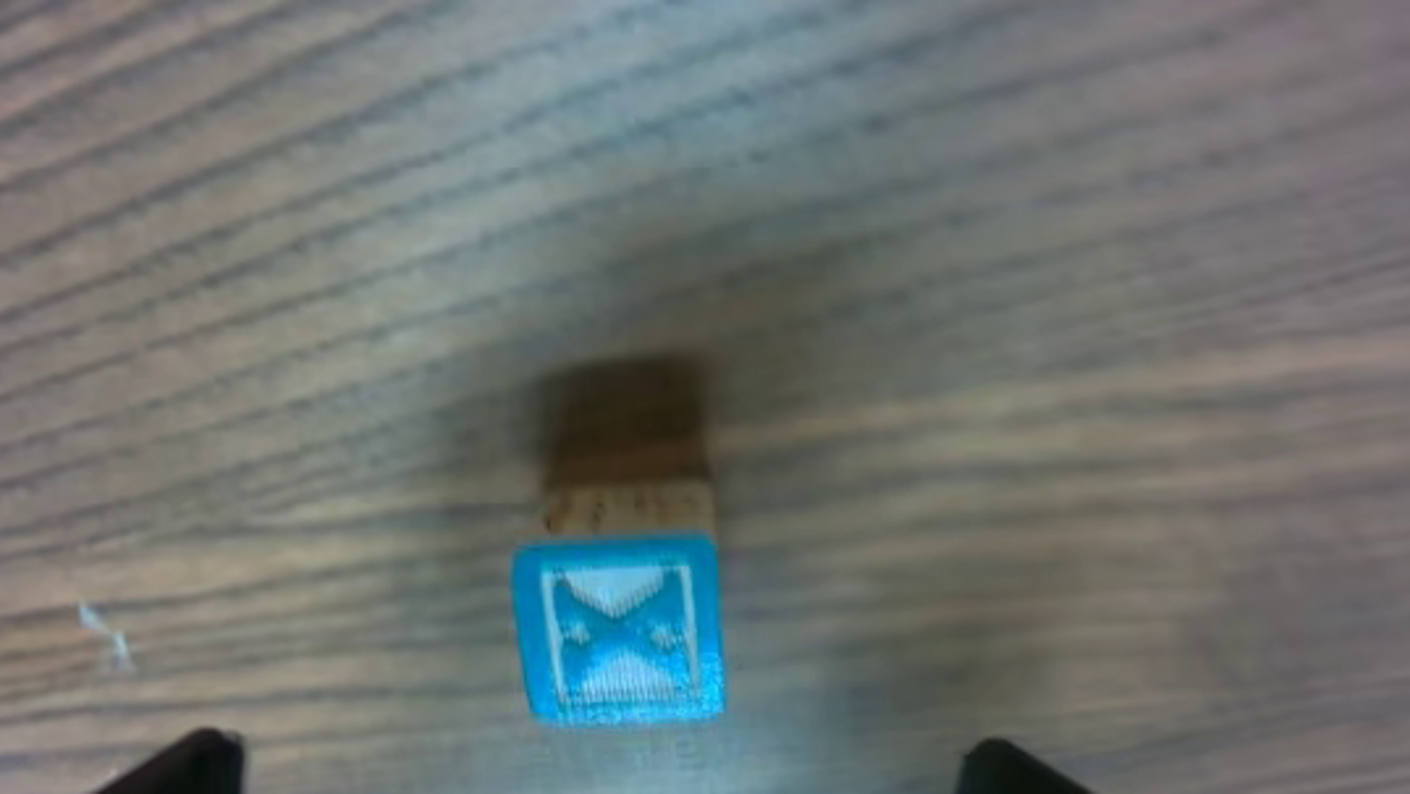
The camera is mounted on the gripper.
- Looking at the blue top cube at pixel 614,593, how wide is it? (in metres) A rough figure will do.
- Approximately 0.03 metres.
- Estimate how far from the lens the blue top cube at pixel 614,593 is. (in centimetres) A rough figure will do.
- Approximately 13 centimetres.
